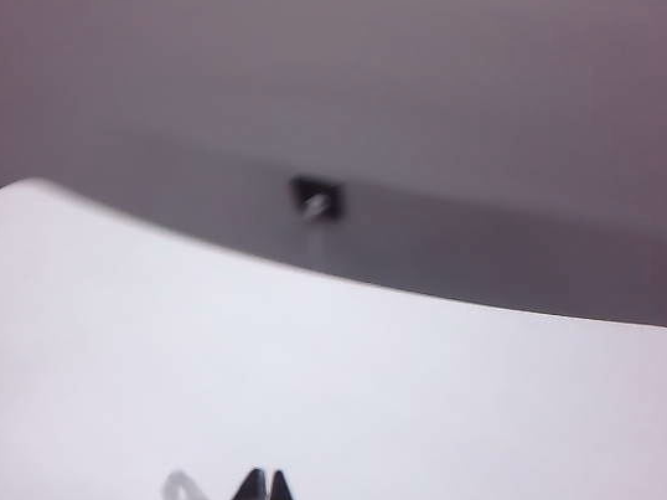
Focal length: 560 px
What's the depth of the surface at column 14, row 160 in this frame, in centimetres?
I'd estimate 129.9 cm.
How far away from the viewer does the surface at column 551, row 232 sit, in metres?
It's roughly 0.838 m from the lens.
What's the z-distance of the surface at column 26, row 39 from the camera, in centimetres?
I'd estimate 94.3 cm.
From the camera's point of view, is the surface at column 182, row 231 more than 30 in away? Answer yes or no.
Yes.
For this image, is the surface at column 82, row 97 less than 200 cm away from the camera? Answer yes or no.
Yes.
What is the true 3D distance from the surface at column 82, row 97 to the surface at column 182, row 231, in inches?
My estimate is 14.4 in.
